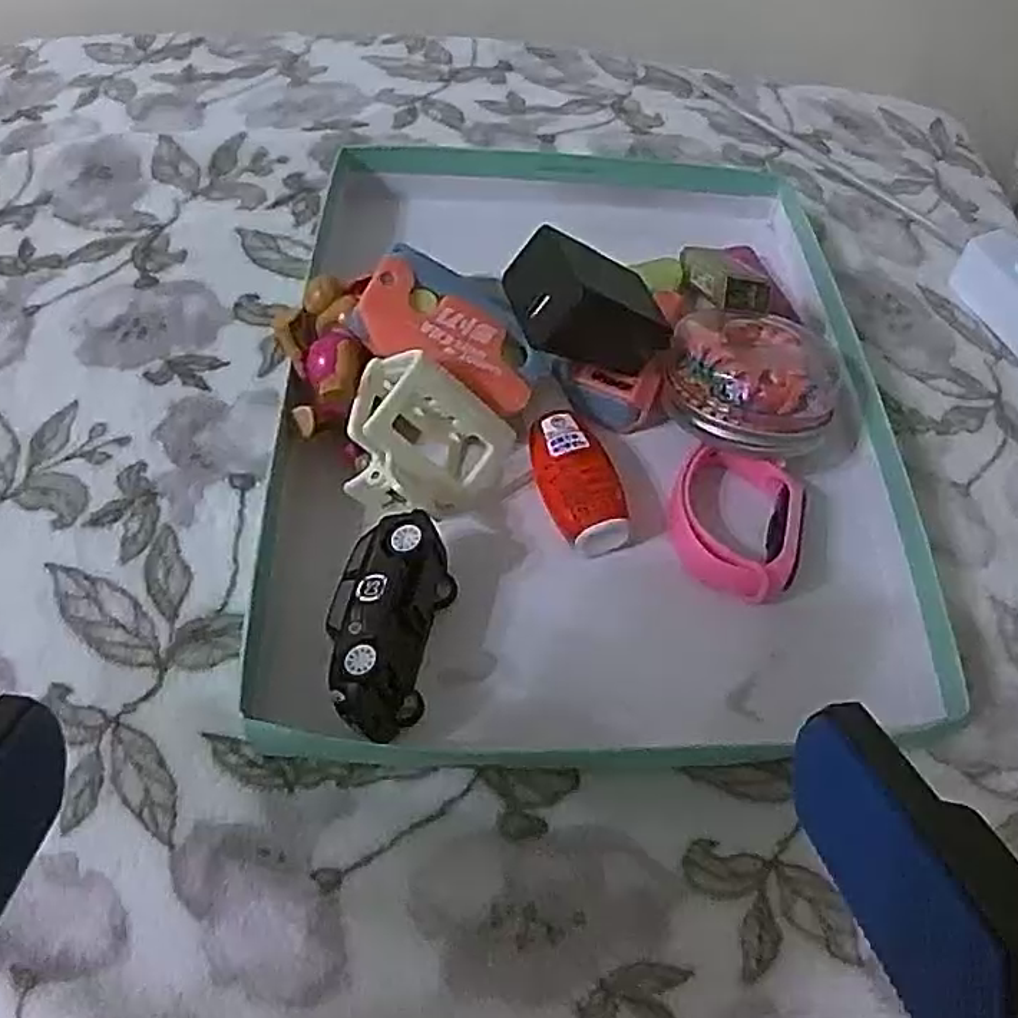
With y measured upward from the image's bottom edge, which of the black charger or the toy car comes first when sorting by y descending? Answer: the black charger
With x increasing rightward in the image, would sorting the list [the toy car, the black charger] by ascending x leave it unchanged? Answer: yes
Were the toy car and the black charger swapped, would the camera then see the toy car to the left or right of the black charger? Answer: right
